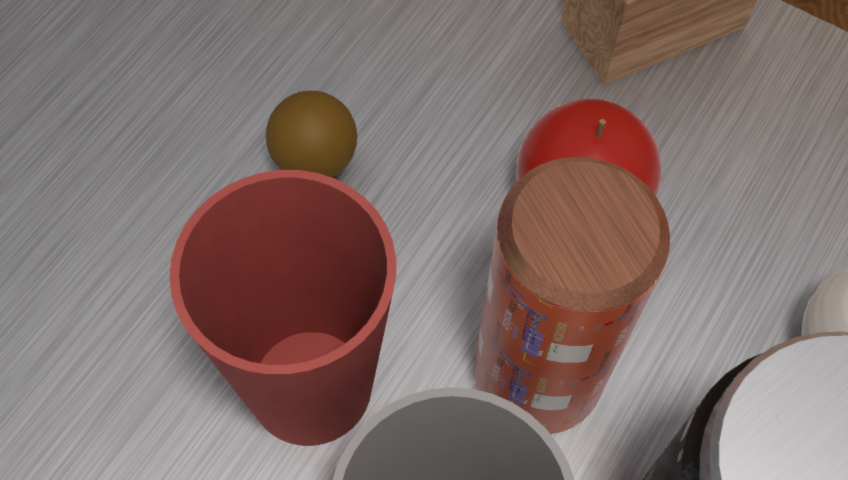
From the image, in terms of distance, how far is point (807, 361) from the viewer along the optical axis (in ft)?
0.973

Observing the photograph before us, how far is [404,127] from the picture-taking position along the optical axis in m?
0.508

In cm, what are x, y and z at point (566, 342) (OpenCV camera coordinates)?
(4.5, 3.3, 35.1)

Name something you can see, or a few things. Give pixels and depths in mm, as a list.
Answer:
- cup (289, 298): 432 mm

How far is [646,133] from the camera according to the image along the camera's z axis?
1.484 feet

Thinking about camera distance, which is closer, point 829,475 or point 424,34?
point 829,475

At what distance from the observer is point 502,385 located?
40.9cm

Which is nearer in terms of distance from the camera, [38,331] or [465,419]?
[465,419]

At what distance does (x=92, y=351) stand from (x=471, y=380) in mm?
157

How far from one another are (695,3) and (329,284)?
0.212m

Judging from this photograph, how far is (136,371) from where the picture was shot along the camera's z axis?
17.84 inches

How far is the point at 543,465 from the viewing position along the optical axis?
36.0 centimetres

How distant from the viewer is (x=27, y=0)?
538 mm

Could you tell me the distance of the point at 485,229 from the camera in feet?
1.592

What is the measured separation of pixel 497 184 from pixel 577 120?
0.202 ft

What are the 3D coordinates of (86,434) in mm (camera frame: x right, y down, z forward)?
(-135, 78, 441)

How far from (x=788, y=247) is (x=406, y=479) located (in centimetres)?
20.3
